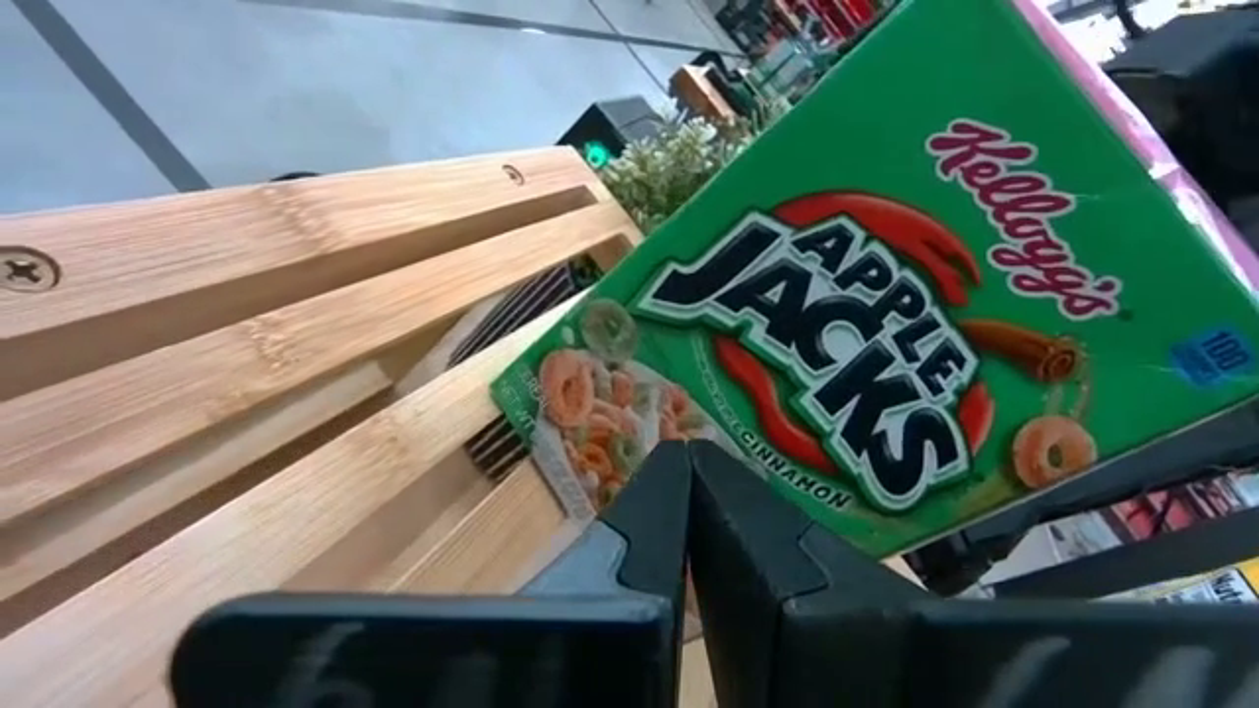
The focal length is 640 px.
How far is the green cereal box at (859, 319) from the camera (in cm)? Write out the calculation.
True size ≈ 7.4 cm
Opposite edges: (724, 171), (1022, 498)
Size in the image = sqrt((1022 - 724)^2 + (498 - 171)^2) = 442 px
Distance = focal length * true size / size in the image = 640 * 7.4 / 442 = 10.7 cm
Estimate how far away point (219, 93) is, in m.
1.53
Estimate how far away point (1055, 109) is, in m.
0.09
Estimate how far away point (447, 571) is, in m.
0.12
